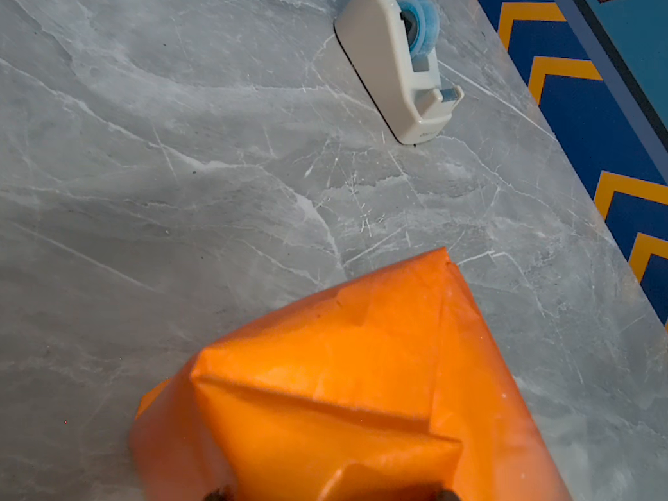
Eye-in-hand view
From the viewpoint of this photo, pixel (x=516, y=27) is 0.59 metres away.
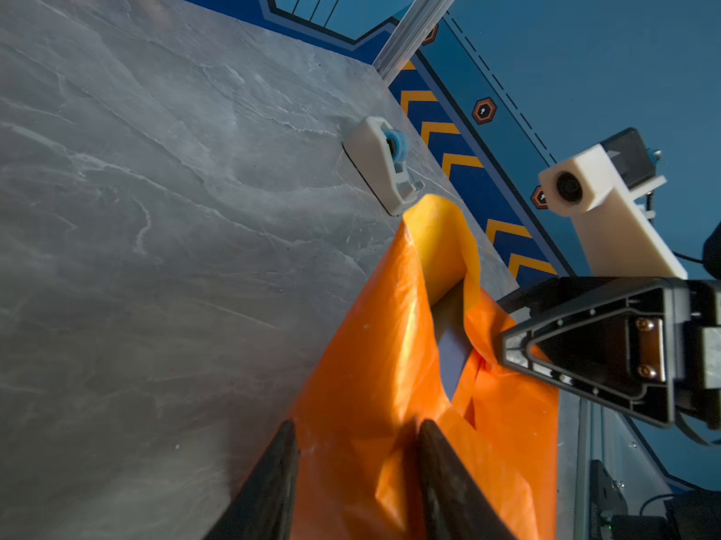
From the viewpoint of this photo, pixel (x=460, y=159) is 0.65 metres away.
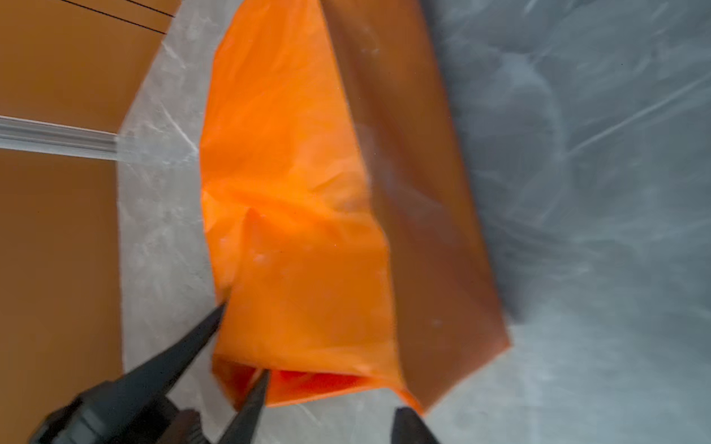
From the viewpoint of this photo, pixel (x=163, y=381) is 0.17 metres away.
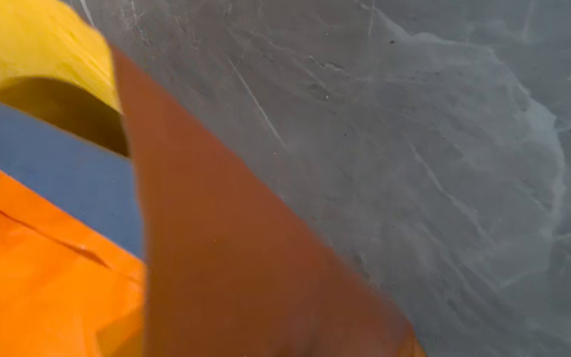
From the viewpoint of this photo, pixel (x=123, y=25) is 0.31 metres away.
